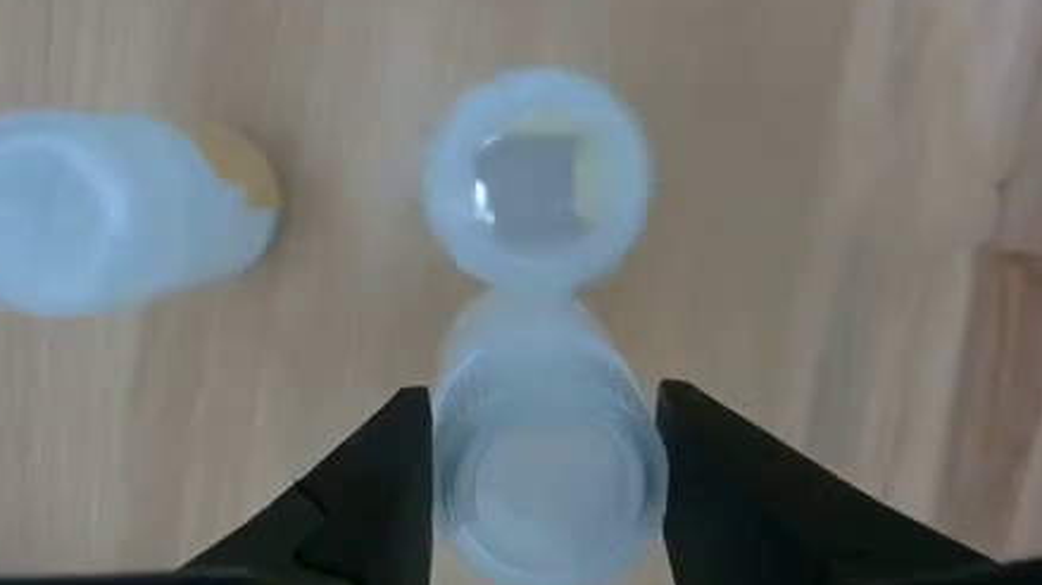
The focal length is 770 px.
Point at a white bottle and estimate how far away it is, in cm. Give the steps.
Pixel: (105, 210)
Edge pixels: (110, 115), (110, 310)
Size in the image = 310 - 115 = 195 px
Physical size ≈ 3.1 cm
Depth = focal length · physical size / size in the image = 770 · 3.1 / 195 = 12.2 cm
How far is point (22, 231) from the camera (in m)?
0.115
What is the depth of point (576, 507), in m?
0.089
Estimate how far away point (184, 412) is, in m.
0.182
